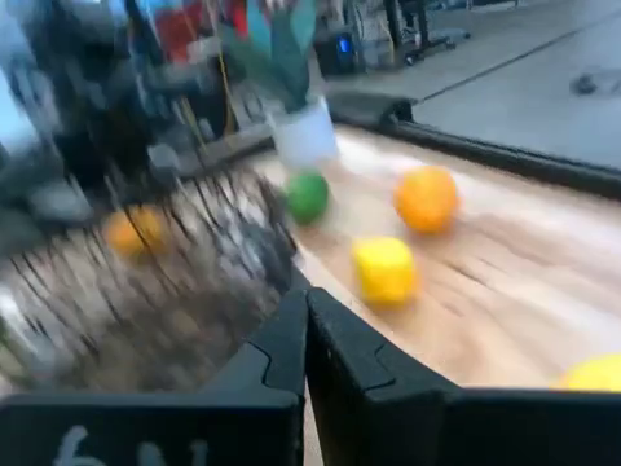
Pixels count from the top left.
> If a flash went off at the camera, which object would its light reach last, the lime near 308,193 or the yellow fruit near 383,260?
The lime.
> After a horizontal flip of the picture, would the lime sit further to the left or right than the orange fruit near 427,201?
Right.
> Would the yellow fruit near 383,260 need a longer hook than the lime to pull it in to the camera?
No.
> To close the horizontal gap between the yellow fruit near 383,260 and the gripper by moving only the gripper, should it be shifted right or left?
Right.
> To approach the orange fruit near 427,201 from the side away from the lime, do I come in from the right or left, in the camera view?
Right.
